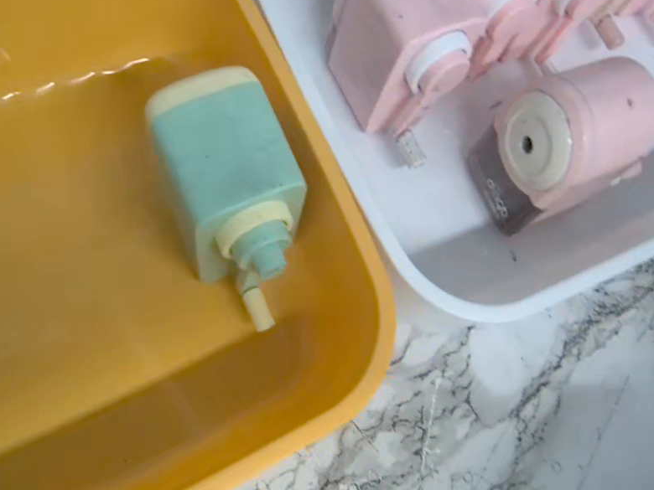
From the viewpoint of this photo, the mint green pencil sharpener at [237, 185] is 23.1 cm away.
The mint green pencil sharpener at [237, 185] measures 5.6 cm across.
